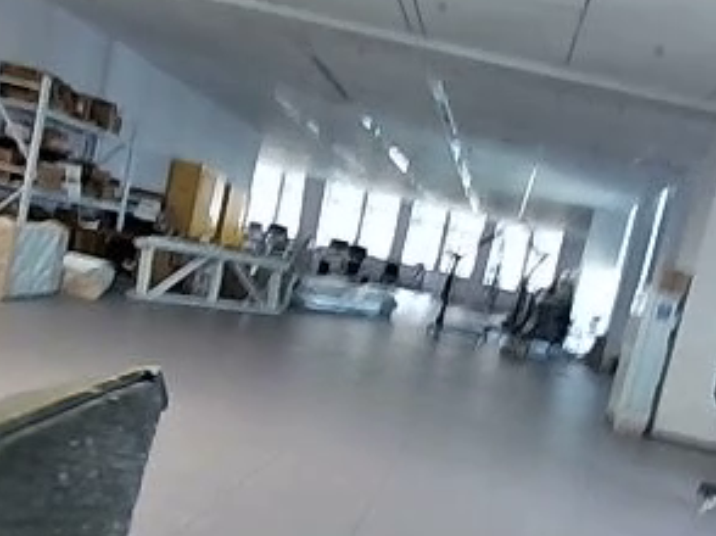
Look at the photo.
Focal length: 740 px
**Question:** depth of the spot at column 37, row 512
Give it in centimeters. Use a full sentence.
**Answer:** The spot at column 37, row 512 is at a depth of 7 cm.

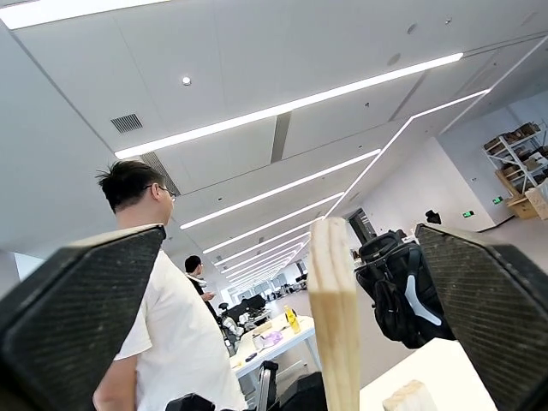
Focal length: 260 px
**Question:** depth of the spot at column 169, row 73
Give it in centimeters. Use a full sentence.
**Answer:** The spot at column 169, row 73 is at a depth of 194 cm.

